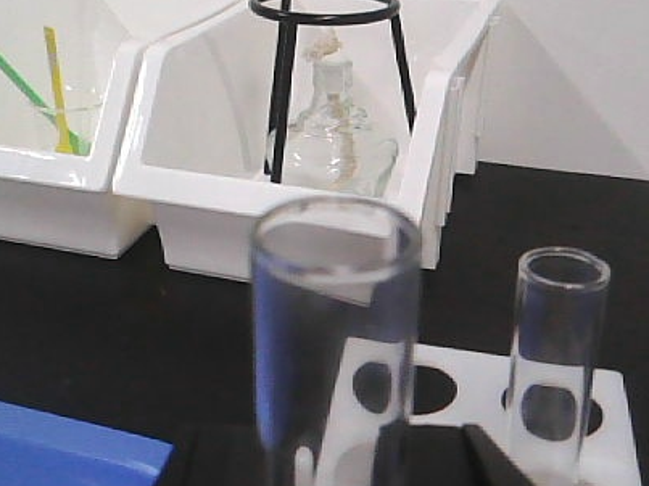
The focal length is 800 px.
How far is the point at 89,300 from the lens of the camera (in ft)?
1.334

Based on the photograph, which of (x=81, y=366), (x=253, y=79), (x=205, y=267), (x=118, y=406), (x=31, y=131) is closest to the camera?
(x=118, y=406)

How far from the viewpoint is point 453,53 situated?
0.406m

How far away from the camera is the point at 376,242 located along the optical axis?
0.306 ft

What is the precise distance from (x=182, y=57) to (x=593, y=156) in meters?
0.291

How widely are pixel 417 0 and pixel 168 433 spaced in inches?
13.50

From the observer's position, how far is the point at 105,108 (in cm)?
40.3

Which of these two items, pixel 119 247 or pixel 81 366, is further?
pixel 119 247

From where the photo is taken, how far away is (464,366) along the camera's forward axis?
0.658 ft

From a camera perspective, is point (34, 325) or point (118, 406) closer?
point (118, 406)

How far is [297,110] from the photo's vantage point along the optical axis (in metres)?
0.437

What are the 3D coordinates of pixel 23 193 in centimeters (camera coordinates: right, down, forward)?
(-16.3, -2.6, 43.3)

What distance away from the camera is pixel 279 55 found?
1.356ft

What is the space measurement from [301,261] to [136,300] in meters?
0.333

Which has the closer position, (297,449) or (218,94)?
(297,449)

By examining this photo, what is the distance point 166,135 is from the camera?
1.352 feet

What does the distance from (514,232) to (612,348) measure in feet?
0.393

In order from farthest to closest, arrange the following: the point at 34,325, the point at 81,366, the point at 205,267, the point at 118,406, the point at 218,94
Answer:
the point at 218,94
the point at 205,267
the point at 34,325
the point at 81,366
the point at 118,406

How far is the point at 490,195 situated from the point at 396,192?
0.090 meters

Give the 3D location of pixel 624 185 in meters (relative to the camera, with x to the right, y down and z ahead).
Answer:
(0.200, -0.038, 0.538)

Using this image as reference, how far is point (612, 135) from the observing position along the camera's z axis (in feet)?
1.774

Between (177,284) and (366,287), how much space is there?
34.3 cm

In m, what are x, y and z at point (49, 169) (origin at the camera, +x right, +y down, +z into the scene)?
(-0.139, -0.037, 0.404)
